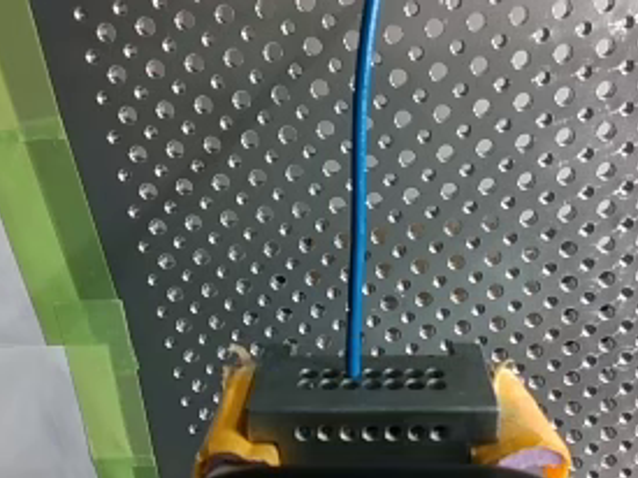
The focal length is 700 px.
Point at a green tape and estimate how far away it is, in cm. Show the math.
Location: (49, 233)
Edge pixels: (24, 280), (102, 255)
Size in pixels = √((102 - 24)² + (280 - 255)²) = 82 px
True size ≈ 4.9 cm
Distance from the camera = focal length · true size / size in pixels = 700 · 4.9 / 82 = 41.8 cm
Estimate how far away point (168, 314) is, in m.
0.405
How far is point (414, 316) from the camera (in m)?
0.399
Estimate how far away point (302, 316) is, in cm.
40.1
